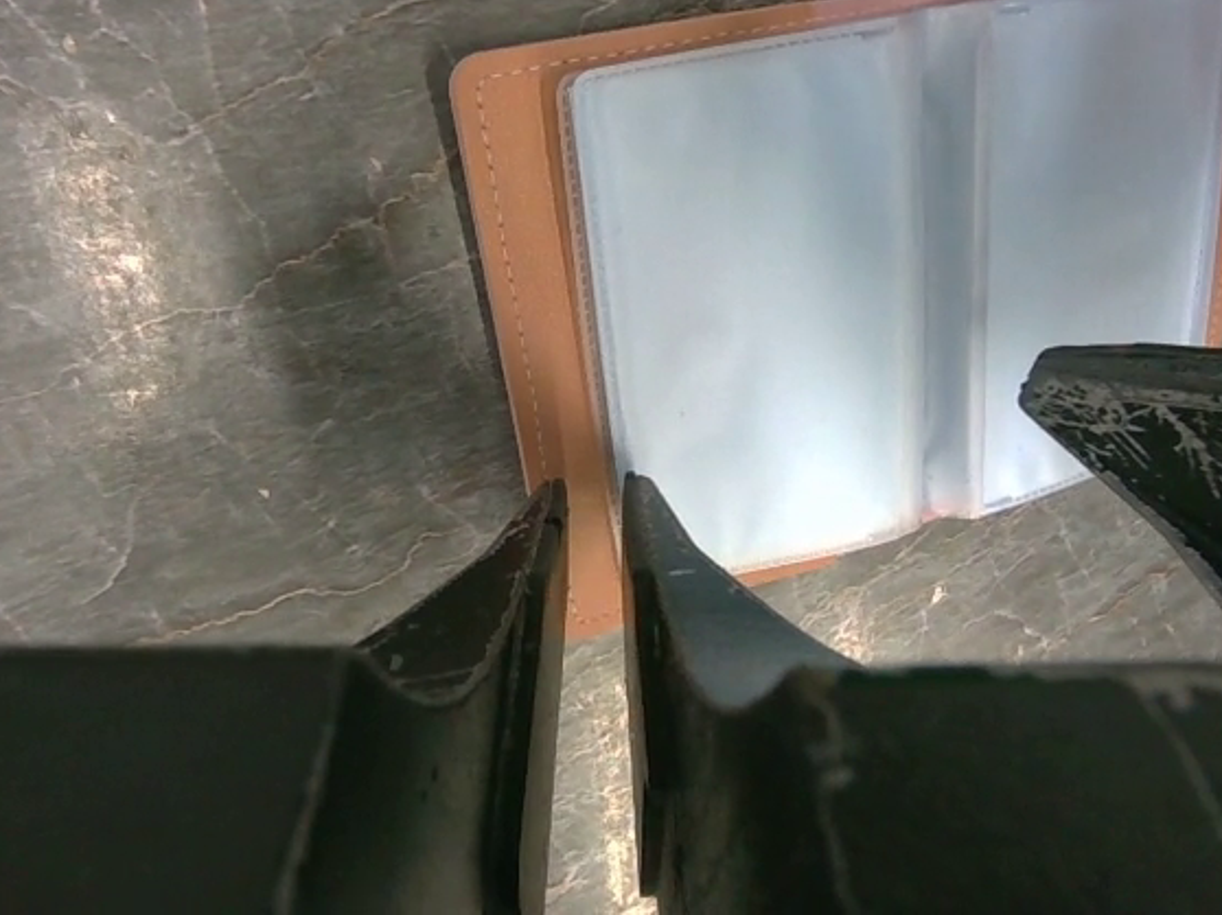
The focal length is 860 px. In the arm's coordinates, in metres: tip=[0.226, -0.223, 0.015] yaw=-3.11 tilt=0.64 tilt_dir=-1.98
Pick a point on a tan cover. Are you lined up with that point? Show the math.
Tan cover: at (504, 88)
Where the gripper would land if lowered straight down: (582, 494)
Gap right in the picture ≈ -0.012 m
Gap up in the picture ≈ 0.068 m
Picture right, in the arm's axes = (cos(yaw), sin(yaw)) = (cos(-3.11), sin(-3.11)) = (-1.000, -0.032)
Picture up, in the arm's axes = (-sin(yaw), cos(yaw)) = (0.032, -1.000)
Move = gap right × picture right + gap up × picture up = -0.012 × (-1.000, -0.032) + 0.068 × (0.032, -1.000) = (0.014, -0.068) m
Goal = tip + move = (0.226, -0.223) + (0.014, -0.068) = (0.240, -0.291) m
Length of the move = √(0.014² + (-0.068)²) = 0.069 m
Lined up (within 0.02 m)? 0.069 ≥ 0.02, so no
